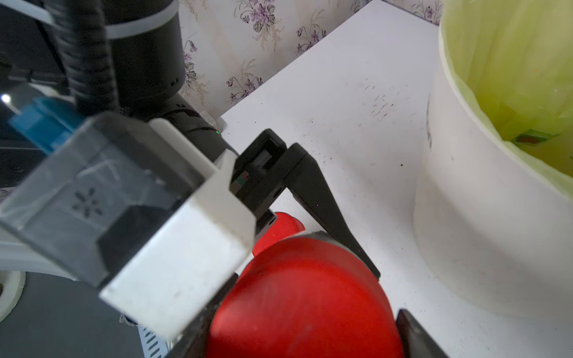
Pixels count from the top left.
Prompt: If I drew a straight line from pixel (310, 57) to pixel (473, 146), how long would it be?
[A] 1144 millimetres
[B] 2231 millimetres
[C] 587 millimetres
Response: C

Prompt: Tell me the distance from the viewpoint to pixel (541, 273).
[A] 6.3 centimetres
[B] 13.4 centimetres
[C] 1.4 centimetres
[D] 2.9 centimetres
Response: B

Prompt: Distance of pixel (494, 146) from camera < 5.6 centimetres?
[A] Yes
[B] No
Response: B

